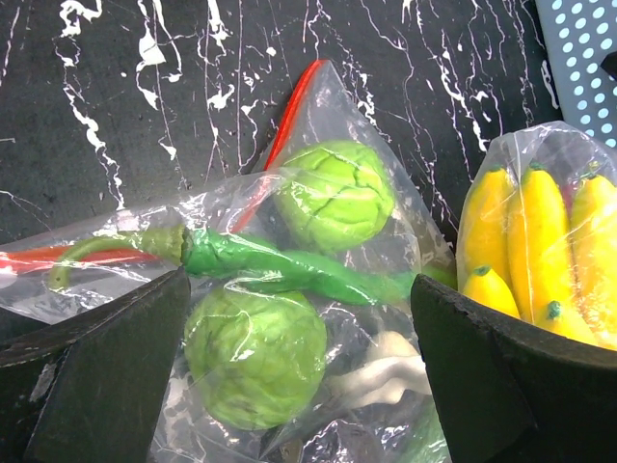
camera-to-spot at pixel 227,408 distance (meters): 0.172
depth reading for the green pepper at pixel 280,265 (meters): 0.177
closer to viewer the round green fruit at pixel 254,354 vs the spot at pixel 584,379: spot at pixel 584,379
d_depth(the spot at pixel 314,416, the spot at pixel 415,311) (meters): 0.040
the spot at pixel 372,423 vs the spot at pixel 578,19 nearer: spot at pixel 372,423
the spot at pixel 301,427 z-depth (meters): 0.178
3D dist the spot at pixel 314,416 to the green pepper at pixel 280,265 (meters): 0.076
